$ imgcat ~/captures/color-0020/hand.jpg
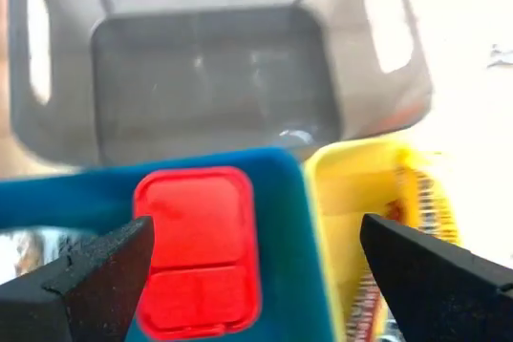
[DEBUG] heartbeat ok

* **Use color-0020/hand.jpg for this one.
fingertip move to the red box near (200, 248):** 2.3 cm to the left / 1.8 cm down / 1.3 cm forward
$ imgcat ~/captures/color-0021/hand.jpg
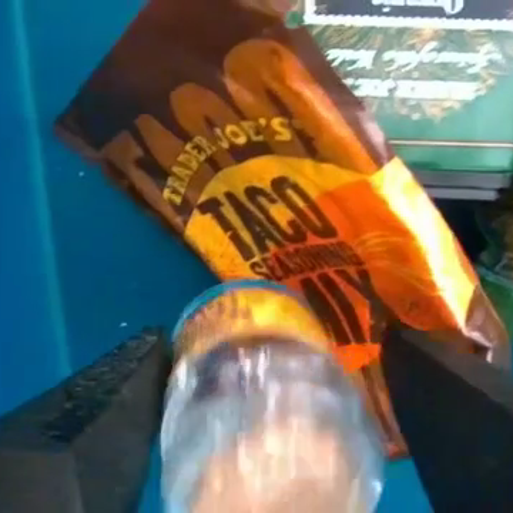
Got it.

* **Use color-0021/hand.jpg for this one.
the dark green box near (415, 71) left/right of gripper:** right
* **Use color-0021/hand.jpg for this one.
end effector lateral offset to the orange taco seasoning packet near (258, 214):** 0.5 cm to the left
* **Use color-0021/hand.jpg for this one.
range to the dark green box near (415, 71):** 9.6 cm
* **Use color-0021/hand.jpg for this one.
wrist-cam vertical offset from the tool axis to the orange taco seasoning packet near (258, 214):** 3.0 cm up
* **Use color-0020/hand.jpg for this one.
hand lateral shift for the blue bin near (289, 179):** 2.0 cm to the right
